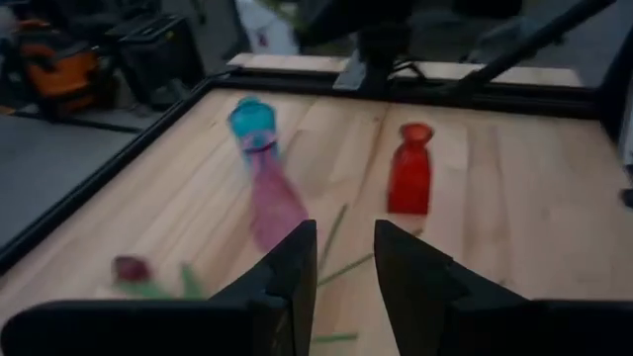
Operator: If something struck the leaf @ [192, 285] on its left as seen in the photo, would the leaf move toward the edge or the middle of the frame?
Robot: the middle
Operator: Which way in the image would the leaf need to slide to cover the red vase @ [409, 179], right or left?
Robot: right
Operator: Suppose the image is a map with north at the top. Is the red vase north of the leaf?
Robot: yes
